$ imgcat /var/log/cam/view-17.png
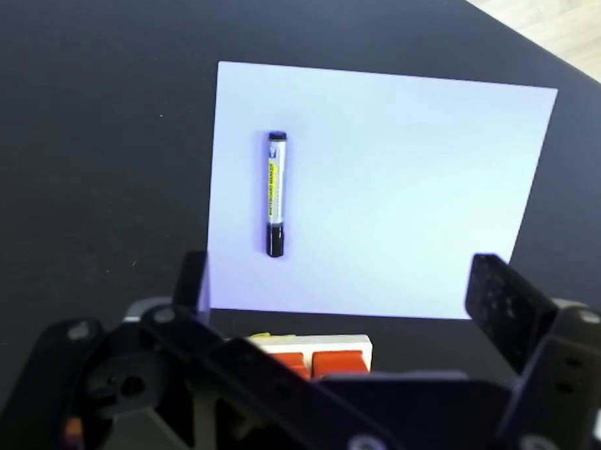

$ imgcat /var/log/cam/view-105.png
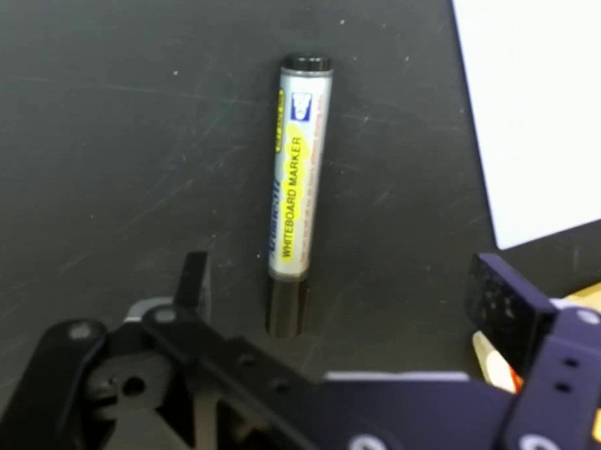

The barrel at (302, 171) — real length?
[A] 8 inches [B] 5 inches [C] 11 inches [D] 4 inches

D

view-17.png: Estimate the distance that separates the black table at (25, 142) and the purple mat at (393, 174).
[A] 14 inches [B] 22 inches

A

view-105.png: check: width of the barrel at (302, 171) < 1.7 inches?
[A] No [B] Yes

B

